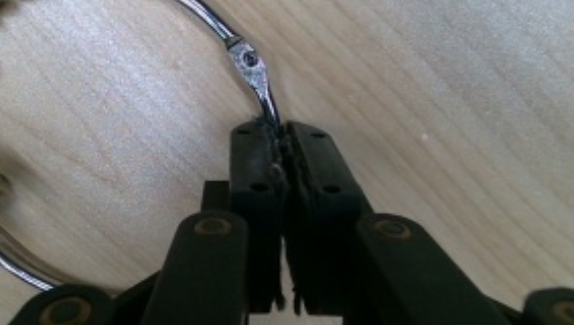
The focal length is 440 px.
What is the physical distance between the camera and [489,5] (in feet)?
0.323

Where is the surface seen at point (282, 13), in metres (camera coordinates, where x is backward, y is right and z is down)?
(-0.095, -0.001, -0.033)

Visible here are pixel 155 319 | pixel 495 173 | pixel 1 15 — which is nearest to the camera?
pixel 155 319

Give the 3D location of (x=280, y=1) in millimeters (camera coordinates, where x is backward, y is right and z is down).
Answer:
(-94, -2, -35)

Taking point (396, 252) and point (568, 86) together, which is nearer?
point (396, 252)

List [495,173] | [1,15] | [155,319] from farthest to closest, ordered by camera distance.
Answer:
[495,173]
[1,15]
[155,319]

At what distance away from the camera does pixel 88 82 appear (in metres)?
0.097

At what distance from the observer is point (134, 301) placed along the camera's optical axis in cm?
6.5

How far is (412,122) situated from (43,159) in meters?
0.090

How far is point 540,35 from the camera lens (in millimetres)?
102

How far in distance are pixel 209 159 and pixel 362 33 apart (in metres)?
0.046

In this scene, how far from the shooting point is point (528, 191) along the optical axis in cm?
11.6

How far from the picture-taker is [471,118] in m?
0.108

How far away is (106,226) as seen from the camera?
0.111 metres

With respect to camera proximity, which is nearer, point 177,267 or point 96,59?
point 177,267

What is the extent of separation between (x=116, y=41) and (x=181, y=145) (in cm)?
2.8

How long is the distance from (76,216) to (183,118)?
0.039 meters

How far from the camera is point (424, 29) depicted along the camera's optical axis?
99 mm

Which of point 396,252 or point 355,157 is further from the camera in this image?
point 355,157

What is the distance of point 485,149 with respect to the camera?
0.111 metres

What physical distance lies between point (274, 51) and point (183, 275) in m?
0.057

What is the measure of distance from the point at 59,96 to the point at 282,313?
0.268 ft

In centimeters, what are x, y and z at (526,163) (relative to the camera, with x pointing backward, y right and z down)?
(-11.3, 5.7, 0.0)
